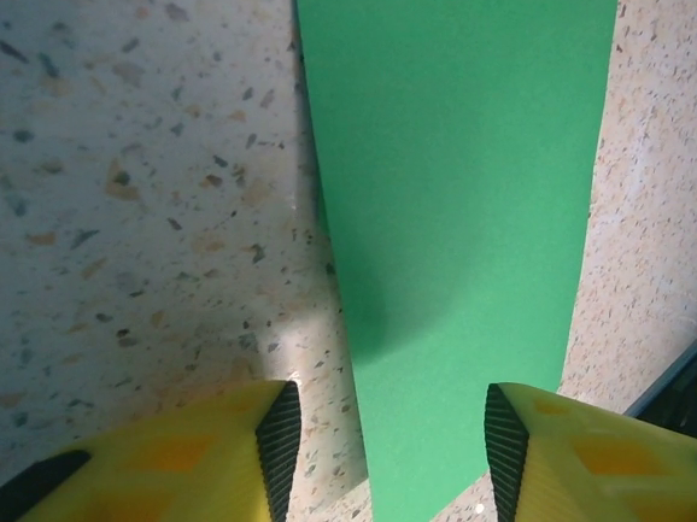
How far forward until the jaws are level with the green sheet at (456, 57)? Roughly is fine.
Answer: roughly 3 cm
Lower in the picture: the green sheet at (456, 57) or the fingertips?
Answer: the fingertips
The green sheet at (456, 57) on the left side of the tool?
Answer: no
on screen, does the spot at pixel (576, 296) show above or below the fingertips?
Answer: above
